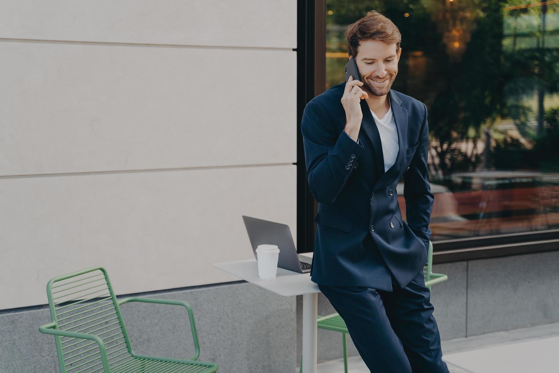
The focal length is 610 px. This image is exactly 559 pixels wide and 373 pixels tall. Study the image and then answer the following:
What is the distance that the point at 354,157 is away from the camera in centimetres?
208

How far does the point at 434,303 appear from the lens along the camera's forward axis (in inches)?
186

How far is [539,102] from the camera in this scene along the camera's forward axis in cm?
539

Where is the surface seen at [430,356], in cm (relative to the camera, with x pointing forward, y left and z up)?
(220, -55, -61)

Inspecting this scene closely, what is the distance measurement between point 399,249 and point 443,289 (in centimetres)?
272

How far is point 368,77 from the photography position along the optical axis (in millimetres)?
2225

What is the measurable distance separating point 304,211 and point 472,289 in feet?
5.62

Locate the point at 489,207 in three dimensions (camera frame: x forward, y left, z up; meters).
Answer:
(5.24, -1.81, -0.18)

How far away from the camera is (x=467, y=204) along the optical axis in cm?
516

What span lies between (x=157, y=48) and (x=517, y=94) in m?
3.29

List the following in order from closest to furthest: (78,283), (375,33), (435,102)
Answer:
(375,33) → (78,283) → (435,102)

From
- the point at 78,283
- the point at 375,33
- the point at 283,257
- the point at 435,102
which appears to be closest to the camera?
the point at 375,33

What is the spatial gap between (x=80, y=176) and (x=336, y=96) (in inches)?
70.5

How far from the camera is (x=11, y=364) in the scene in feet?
10.9

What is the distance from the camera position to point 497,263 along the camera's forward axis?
16.4 feet

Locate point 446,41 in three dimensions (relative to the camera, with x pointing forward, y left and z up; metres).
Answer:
(4.93, -1.35, 1.18)

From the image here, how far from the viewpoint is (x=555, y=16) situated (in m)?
5.33

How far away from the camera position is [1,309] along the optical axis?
3318mm

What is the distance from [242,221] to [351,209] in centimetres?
166

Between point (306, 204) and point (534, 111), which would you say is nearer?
point (306, 204)

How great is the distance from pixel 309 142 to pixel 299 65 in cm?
189

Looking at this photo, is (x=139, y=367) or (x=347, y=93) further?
(x=139, y=367)

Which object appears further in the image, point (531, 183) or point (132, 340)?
point (531, 183)
